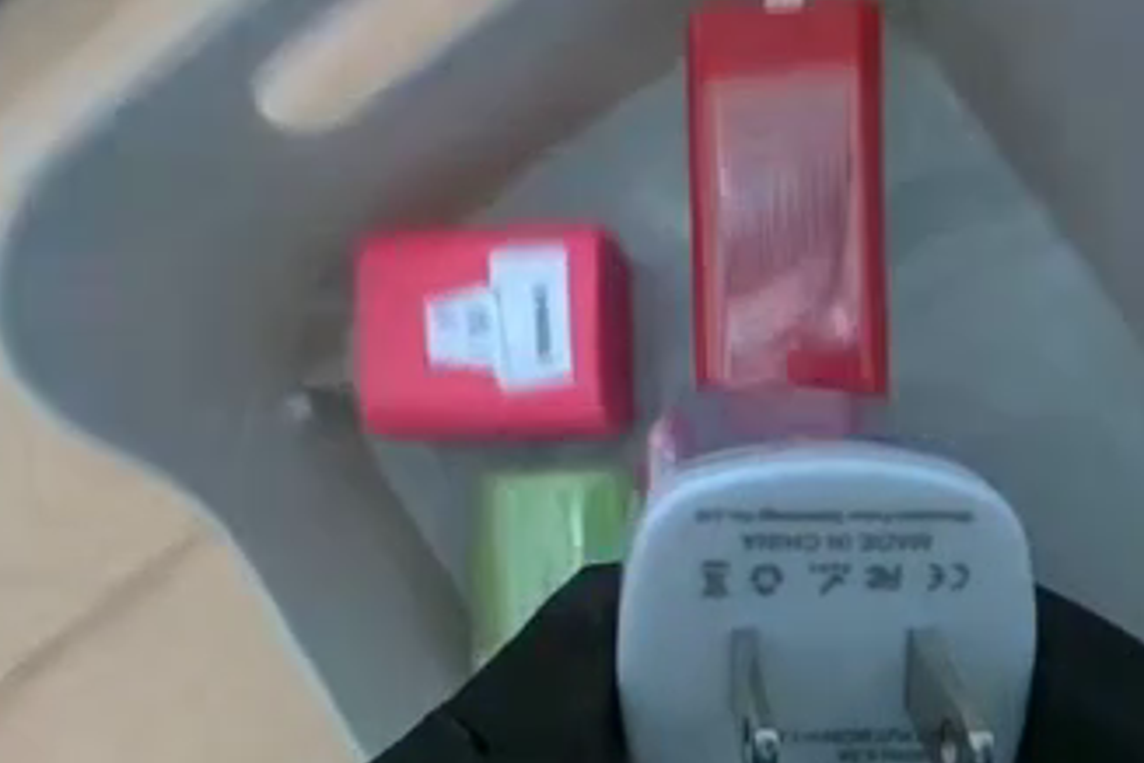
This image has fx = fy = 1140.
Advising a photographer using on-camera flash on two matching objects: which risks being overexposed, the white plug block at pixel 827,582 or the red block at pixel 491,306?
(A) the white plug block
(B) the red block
(A) the white plug block
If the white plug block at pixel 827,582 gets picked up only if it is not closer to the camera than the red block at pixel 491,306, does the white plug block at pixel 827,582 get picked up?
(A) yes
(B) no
(B) no
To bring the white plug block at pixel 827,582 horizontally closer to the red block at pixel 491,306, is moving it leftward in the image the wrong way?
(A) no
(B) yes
(A) no
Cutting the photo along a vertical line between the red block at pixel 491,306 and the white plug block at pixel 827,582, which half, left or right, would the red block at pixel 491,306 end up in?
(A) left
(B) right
(A) left
